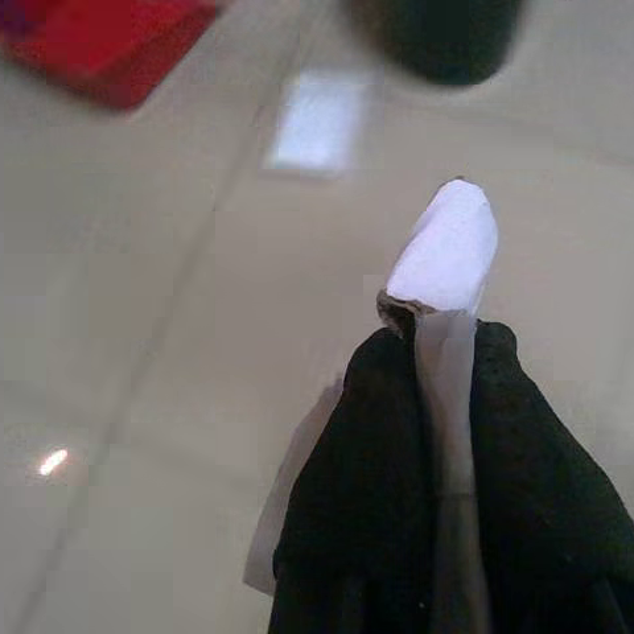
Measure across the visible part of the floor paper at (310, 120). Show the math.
Actual size ≈ 11.9 cm
Edge pixels: (280, 112), (359, 134)
Size in the image = √((359 − 280)² + (134 − 112)²) = 82 px
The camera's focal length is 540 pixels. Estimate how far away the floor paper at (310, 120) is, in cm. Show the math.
Depth = focal length × actual size ÷ size in the image = 540 × 11.9 ÷ 82 = 78.4 cm
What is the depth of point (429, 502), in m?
0.064
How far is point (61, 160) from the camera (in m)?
0.790
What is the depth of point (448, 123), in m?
0.774
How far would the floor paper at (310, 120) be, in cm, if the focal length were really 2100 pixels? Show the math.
Depth = focal length × actual size ÷ size in the image = 2100 × 11.9 ÷ 82 = 304.8 cm
